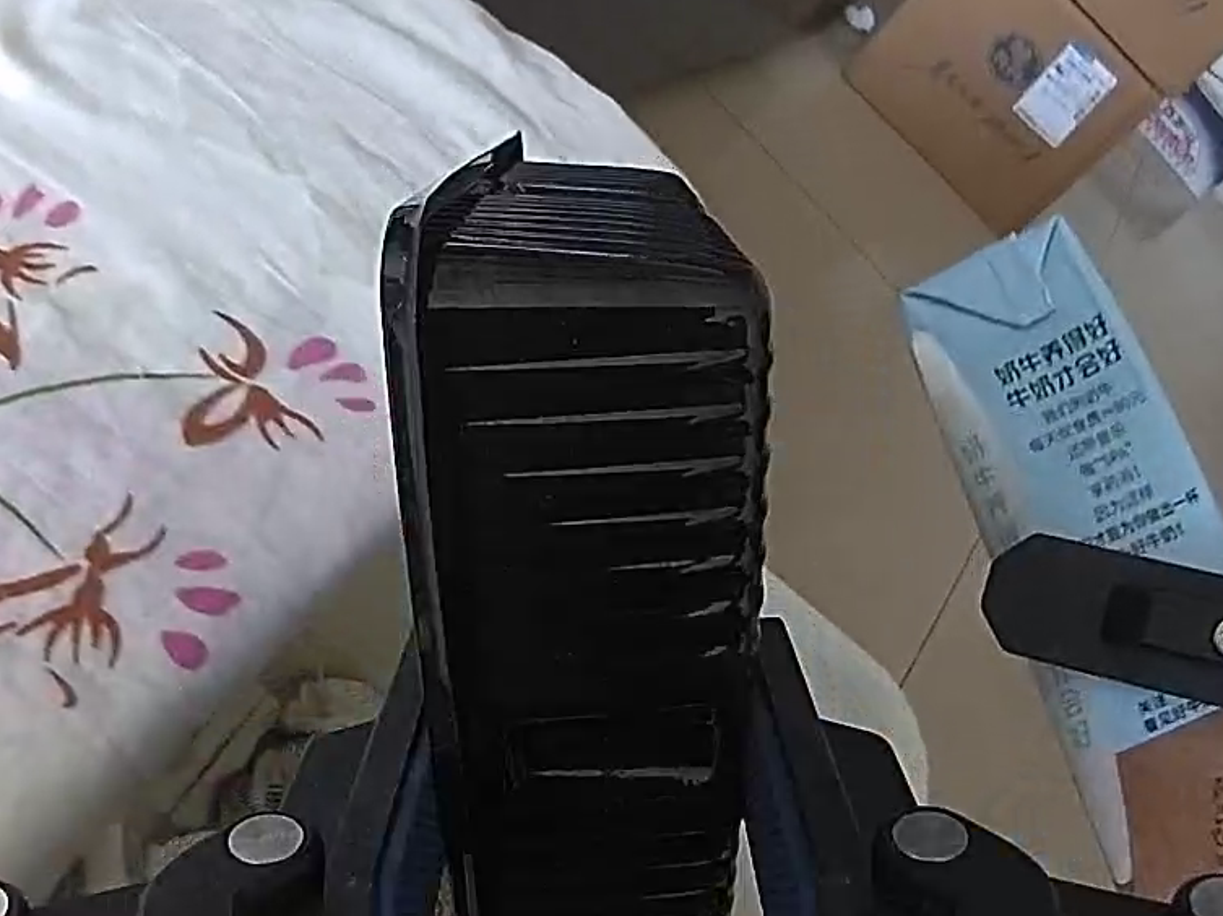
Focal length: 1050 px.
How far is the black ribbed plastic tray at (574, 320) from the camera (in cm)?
8.8
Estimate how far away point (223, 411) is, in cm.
23.4
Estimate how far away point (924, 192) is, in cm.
149.2
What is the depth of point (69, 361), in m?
0.219
